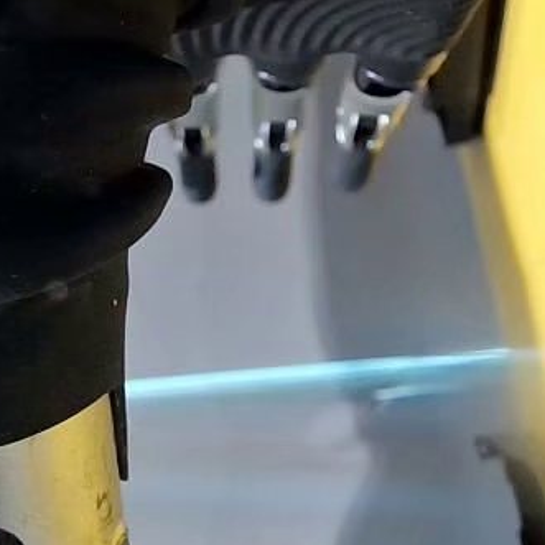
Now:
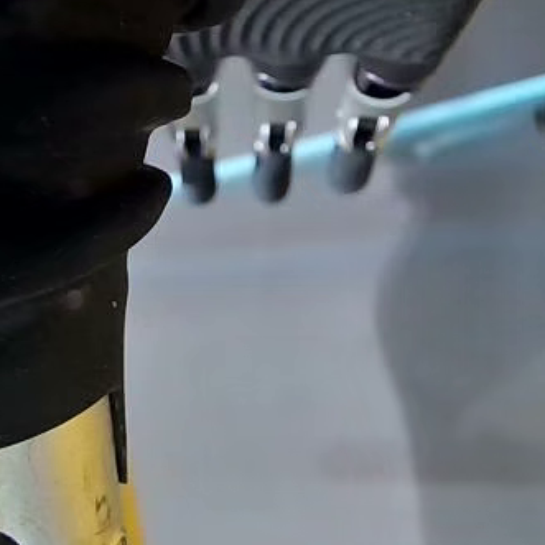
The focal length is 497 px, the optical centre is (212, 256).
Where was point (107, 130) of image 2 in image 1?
on the gripper
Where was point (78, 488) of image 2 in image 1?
on the gripper
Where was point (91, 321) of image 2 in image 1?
on the gripper
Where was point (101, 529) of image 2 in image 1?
on the gripper
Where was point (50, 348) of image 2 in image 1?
on the gripper
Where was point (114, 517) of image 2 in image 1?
on the gripper
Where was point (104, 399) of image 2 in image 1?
on the gripper
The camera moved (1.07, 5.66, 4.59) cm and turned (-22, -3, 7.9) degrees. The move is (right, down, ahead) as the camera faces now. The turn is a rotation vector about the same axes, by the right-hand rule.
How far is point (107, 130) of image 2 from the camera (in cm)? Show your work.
In image 1: it moves with the camera, so can't triangulate
Depth ~ 6.2 cm
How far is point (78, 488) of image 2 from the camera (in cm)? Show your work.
In image 1: it moves with the camera, so can't triangulate
Depth ~ 8.8 cm
